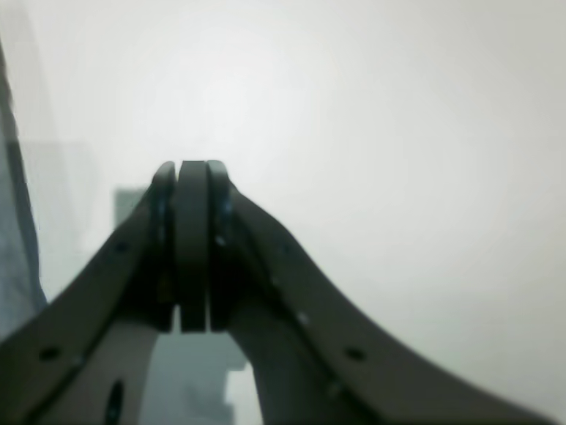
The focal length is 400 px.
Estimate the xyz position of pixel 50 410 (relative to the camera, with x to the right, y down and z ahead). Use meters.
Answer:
(-0.028, 0.024, 0.044)

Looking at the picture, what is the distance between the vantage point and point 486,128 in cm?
21.5

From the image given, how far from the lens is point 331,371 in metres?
0.06

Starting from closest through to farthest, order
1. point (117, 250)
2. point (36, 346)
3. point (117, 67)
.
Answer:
1. point (36, 346)
2. point (117, 250)
3. point (117, 67)

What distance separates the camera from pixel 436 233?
218mm

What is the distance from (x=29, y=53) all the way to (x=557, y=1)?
0.823 ft

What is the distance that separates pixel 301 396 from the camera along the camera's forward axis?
0.07m

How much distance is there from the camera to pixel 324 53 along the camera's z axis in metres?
0.19

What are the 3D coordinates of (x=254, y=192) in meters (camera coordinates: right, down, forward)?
(-0.015, -0.010, 0.197)

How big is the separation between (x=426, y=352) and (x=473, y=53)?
0.504 feet

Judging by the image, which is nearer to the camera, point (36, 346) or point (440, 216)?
point (36, 346)

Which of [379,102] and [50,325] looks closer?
[50,325]

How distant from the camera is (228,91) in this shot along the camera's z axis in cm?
18.8

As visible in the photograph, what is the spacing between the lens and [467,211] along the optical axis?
220mm

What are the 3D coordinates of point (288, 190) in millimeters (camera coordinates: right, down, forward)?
(2, -11, 200)

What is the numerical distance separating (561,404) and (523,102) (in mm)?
172

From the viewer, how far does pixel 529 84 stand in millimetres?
216

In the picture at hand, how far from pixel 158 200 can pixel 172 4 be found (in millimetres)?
127

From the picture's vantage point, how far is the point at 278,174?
0.650 feet

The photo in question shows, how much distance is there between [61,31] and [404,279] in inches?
8.08

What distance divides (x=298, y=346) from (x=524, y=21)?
0.710ft

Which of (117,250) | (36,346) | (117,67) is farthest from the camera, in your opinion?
(117,67)
